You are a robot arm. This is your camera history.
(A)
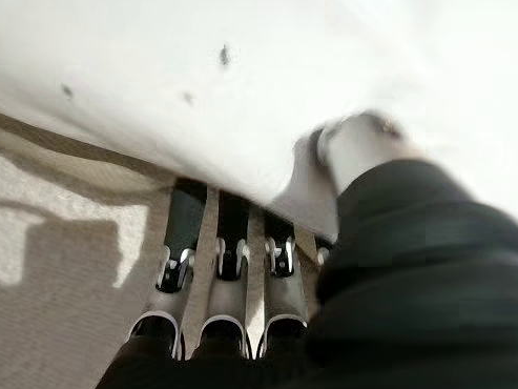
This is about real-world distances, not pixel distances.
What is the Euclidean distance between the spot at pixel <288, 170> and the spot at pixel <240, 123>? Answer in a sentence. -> The straight-line distance between the spot at pixel <288, 170> and the spot at pixel <240, 123> is 2.2 cm.
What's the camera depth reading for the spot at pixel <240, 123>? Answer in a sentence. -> From where the picture was taken, the spot at pixel <240, 123> is about 10.3 cm away.
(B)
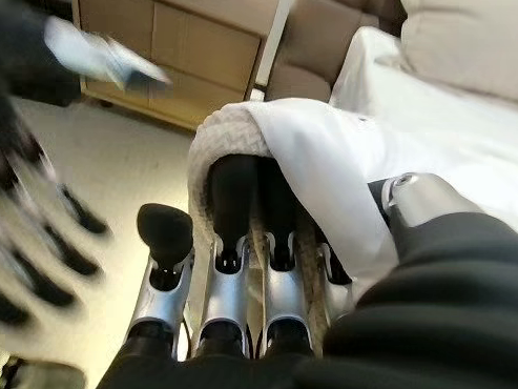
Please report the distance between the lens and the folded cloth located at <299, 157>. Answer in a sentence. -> The folded cloth located at <299, 157> sits 9.1 cm from the camera.
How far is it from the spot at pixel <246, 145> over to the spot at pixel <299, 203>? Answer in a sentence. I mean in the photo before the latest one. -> The estimated distance from the spot at pixel <299, 203> to the spot at pixel <246, 145> is 2.6 cm.
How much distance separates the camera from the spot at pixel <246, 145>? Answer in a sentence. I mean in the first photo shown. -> The z-distance from the camera to the spot at pixel <246, 145> is 10.3 cm.
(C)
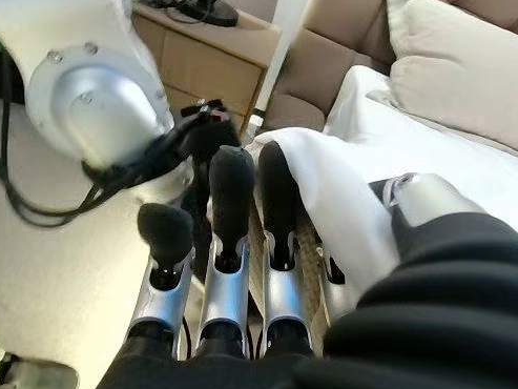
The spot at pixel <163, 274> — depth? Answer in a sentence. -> The camera is separated from the spot at pixel <163, 274> by 9.3 cm.
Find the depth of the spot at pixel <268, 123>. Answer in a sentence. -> The spot at pixel <268, 123> sits 88.3 cm from the camera.
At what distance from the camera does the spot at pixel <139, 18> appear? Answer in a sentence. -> In this image, the depth of the spot at pixel <139, 18> is roughly 76.3 cm.
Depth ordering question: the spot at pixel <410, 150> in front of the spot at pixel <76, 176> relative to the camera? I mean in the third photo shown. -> yes
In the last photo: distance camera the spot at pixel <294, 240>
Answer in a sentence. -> The spot at pixel <294, 240> lies at roughly 10.2 cm from the camera.
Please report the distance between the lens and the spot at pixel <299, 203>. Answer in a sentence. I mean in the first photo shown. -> From where the picture was taken, the spot at pixel <299, 203> is about 10.3 cm away.
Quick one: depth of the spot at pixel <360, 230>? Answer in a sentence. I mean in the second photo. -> From the lens, the spot at pixel <360, 230> is about 8.9 cm away.
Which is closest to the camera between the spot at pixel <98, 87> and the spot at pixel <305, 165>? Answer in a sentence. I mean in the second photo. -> Between the spot at pixel <98, 87> and the spot at pixel <305, 165>, the one closer to the camera is the spot at pixel <305, 165>.
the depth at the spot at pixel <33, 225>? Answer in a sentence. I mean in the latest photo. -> The spot at pixel <33, 225> lies at roughly 60.4 cm from the camera.
